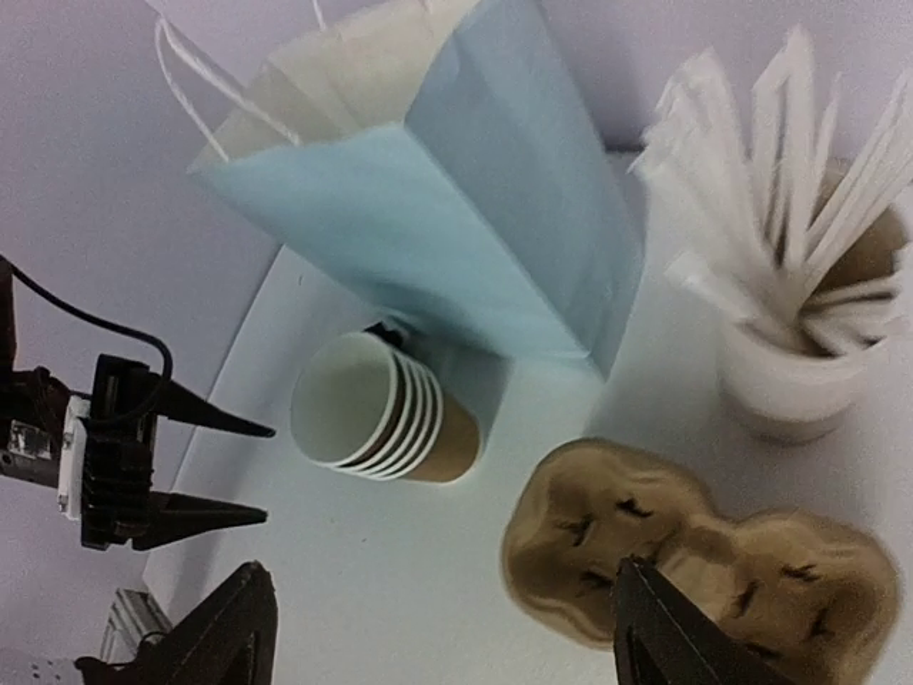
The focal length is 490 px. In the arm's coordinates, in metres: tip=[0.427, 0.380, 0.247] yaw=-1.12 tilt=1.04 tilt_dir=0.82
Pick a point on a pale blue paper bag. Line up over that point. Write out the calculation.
Pale blue paper bag: at (428, 200)
Where the gripper would land: (650, 566)
Error right in the picture: about -0.028 m
Error up in the picture: about 0.151 m
Picture right, in the arm's axes = (cos(yaw), sin(yaw)) = (cos(-1.12), sin(-1.12)) = (0.436, -0.900)
Picture up, in the arm's axes = (-sin(yaw), cos(yaw)) = (0.900, 0.436)
Move = error right * picture right + error up * picture up = -0.028 * (0.436, -0.900) + 0.151 * (0.900, 0.436) = (0.124, 0.091) m
New position = tip + move = (0.427, 0.380) + (0.124, 0.091) = (0.551, 0.471) m
Distance to move = sqrt(0.124^2 + 0.091^2) = 0.154 m
Already lined up (within 0.02 m)? 0.154 >= 0.02, so no
